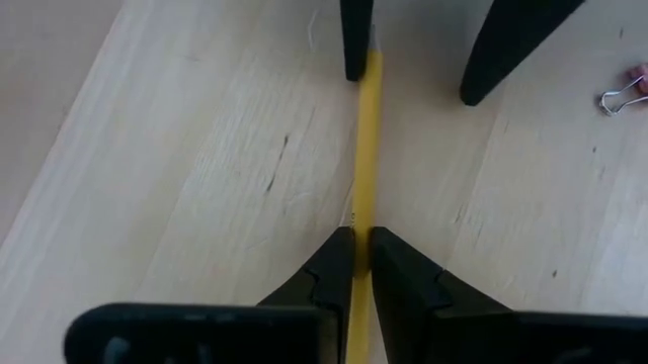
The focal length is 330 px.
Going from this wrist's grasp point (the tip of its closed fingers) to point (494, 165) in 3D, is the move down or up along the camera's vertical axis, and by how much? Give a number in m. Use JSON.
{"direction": "up", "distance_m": 0.026}

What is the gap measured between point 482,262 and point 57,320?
0.446ft

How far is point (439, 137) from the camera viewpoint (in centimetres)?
11.0

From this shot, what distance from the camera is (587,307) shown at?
10.6cm

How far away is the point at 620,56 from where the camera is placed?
0.375ft

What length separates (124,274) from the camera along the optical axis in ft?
0.34

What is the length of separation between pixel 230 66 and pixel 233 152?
0.03 m

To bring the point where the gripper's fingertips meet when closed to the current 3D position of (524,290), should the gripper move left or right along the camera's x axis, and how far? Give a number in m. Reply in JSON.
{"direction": "right", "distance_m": 0.055}

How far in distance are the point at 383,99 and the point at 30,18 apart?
123 millimetres

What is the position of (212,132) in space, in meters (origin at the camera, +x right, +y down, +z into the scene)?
(-0.038, -0.017, 0.108)

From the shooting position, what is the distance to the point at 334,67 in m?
0.11

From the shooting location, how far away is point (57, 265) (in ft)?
0.34

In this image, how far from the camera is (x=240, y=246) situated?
10.5 centimetres

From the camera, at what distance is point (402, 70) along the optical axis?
0.11 m

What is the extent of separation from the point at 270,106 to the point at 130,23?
0.06 metres

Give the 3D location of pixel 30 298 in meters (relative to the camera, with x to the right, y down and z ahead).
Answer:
(-0.092, 0.035, 0.101)

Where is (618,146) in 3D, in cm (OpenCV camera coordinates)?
(10.0, -1.4, 11.1)

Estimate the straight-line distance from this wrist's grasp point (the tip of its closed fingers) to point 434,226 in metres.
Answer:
0.03

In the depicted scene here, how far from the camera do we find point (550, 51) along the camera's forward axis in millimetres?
114

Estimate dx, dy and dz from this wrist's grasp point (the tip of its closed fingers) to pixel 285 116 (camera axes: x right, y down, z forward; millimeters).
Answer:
(-24, -42, 0)

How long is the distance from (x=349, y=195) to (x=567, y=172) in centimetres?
7.5

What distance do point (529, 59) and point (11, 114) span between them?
0.18 metres
